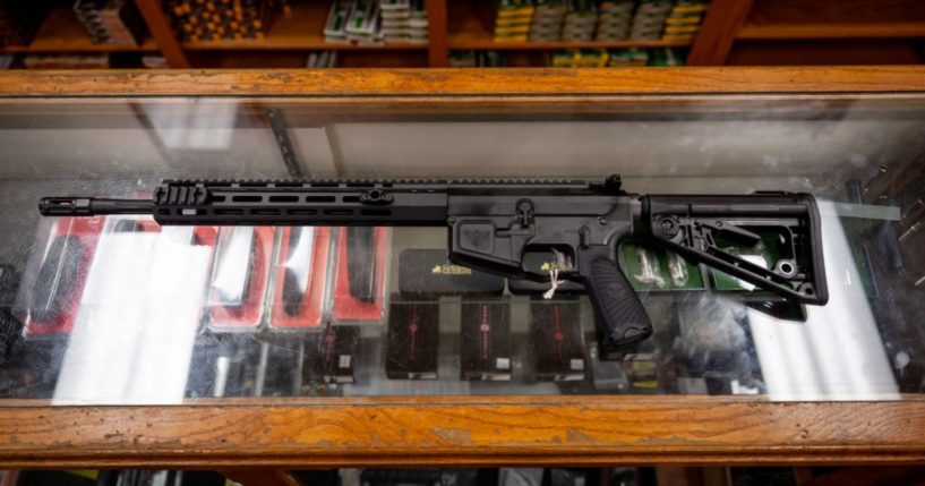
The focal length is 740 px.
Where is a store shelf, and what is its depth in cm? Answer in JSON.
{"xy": [547, 45], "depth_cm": 144.7}
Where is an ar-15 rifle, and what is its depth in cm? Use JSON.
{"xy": [520, 227], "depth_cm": 88.2}
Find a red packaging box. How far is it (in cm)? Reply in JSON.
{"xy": [67, 271], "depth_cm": 91.1}
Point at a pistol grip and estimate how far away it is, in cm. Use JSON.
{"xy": [613, 299], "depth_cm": 84.6}
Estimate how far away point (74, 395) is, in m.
0.805
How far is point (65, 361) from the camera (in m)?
0.843
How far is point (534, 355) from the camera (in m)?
0.905
